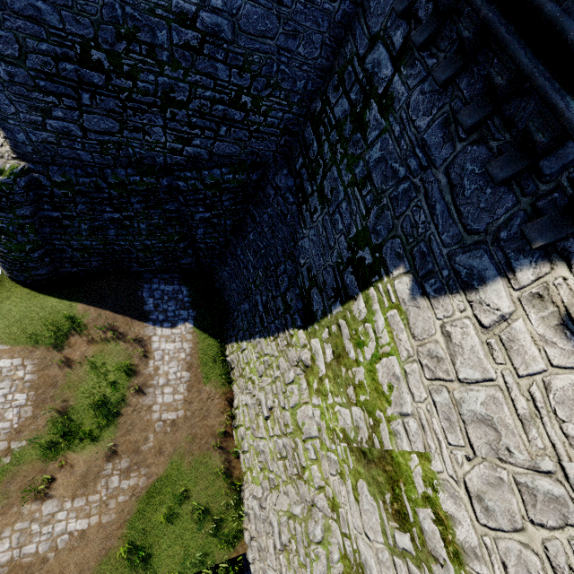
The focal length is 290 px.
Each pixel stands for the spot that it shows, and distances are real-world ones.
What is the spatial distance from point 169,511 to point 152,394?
4.09 meters

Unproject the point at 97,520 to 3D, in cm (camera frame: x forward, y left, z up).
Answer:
(945, 624, -769)

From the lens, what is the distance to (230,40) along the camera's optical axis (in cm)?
677

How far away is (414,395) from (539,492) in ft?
6.38

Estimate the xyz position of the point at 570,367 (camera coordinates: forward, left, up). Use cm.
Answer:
(327, -323, -91)

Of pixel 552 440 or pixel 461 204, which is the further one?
pixel 461 204

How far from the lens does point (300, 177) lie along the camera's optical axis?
9.23 meters

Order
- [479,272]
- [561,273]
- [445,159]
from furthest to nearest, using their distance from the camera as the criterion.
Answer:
[445,159] → [479,272] → [561,273]

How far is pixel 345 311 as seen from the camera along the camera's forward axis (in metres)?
7.09

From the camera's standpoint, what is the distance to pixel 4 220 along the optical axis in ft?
30.6

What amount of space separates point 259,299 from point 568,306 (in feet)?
29.4

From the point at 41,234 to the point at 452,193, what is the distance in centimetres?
1286

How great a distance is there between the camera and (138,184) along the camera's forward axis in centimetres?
972

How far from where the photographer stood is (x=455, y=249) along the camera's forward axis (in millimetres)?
4512

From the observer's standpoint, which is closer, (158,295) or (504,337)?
(504,337)

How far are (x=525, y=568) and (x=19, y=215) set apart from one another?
47.0 feet

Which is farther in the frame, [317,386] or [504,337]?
[317,386]

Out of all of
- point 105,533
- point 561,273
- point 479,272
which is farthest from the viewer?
point 105,533

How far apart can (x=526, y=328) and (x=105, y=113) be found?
408 inches

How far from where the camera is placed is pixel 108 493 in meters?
9.84

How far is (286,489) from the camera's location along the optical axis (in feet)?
30.1

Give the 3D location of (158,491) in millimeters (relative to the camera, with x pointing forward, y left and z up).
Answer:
(10359, 4646, -7365)

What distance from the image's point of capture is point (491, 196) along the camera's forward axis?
4.03 meters
